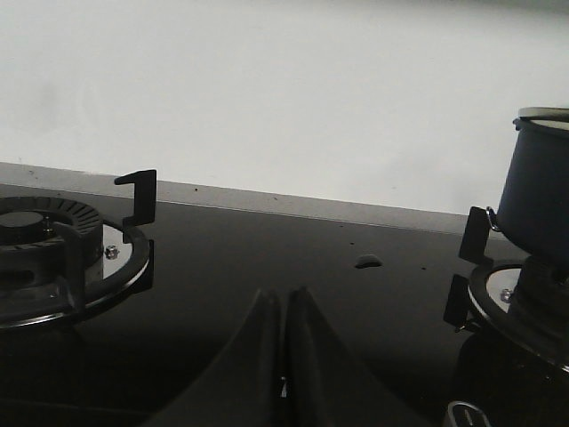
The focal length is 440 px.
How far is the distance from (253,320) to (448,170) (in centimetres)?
53.5

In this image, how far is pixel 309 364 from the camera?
0.071m

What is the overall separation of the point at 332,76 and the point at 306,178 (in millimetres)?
133

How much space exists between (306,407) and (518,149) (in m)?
0.303

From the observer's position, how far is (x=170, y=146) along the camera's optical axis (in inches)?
22.12

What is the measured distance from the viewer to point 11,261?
11.03 inches

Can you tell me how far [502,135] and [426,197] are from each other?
0.394 feet

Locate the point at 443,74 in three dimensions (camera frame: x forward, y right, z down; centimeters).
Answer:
(54.0, 19.3, -14.9)

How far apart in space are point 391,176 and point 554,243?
305mm

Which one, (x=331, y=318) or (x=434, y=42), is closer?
(x=331, y=318)

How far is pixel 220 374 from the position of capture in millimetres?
68

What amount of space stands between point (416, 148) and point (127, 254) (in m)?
0.382

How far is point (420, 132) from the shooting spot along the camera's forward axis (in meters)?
0.560

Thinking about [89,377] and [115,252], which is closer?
[89,377]

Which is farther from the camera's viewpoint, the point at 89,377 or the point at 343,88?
the point at 343,88

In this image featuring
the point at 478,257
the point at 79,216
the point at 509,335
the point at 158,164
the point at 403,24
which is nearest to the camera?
the point at 509,335

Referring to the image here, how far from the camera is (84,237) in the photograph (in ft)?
1.008

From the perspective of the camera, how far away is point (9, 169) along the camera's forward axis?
544mm

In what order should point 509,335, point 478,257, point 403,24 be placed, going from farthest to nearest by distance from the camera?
point 403,24 > point 478,257 > point 509,335

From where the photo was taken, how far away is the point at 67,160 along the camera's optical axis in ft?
1.854

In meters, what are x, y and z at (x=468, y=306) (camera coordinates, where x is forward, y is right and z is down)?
(0.342, 0.141, 0.086)

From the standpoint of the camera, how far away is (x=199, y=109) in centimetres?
54.8

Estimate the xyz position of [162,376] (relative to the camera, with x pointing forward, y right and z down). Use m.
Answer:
(0.237, -0.066, 0.097)
